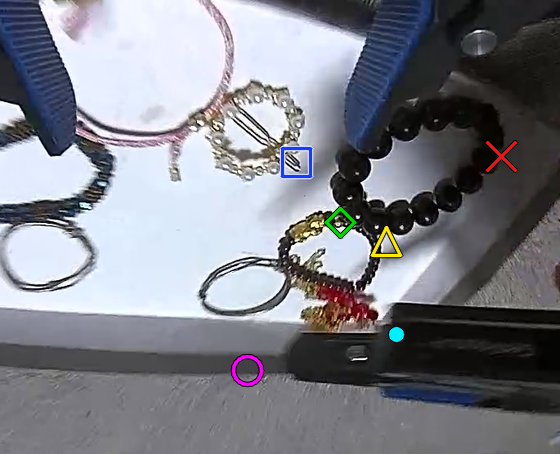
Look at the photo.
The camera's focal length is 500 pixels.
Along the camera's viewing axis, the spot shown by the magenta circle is 0.277 metres out.
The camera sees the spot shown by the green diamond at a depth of 0.253 metres.
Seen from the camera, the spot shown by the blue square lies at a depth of 0.223 metres.
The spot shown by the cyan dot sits 0.131 metres from the camera.
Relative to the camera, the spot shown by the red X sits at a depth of 0.255 metres.
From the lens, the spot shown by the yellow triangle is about 0.282 metres away.
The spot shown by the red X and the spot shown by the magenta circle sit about 0.185 metres from each other.
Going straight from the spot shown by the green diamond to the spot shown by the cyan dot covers 0.126 metres.
